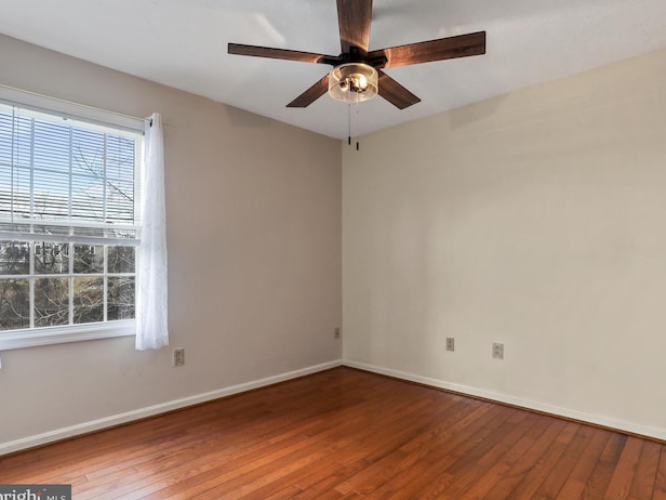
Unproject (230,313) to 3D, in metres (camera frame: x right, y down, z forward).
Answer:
(-0.90, 0.56, 3.51)

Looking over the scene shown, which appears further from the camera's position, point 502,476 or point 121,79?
point 121,79

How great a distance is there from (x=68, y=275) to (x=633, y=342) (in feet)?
12.7

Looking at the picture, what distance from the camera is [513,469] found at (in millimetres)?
2245

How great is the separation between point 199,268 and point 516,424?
8.84 feet

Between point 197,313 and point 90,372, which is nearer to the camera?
point 90,372

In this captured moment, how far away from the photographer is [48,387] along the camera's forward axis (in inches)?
101

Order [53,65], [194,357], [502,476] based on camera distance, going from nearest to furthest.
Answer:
[502,476], [53,65], [194,357]

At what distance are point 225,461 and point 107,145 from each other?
2.30m

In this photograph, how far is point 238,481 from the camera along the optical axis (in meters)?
2.13

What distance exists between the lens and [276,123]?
3.89 meters

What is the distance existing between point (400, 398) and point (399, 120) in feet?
8.48

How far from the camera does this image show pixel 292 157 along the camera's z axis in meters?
4.04

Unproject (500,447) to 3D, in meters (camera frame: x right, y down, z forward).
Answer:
(1.05, 1.24, 2.51)

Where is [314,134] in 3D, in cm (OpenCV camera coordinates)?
(-20, -122, 425)

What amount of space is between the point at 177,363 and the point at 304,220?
181cm

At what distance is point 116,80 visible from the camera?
289 cm

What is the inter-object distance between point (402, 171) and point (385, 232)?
638 millimetres

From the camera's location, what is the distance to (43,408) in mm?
2541

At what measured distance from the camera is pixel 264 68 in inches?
112

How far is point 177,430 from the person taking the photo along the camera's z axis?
2772mm

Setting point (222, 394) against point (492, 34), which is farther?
point (222, 394)

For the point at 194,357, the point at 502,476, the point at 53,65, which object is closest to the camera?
the point at 502,476
